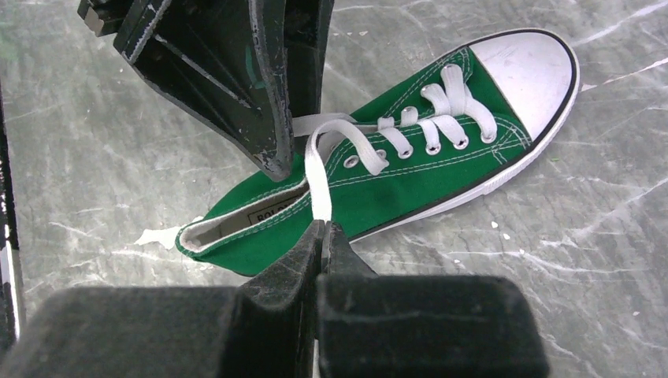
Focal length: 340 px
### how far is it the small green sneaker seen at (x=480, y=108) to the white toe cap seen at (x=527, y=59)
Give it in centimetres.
About 4.2cm apart.

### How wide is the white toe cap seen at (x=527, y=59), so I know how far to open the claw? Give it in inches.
1.9in

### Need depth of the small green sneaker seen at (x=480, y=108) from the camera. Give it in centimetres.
19.8cm, roughly.

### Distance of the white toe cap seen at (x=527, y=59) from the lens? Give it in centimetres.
It's 20.2cm away.

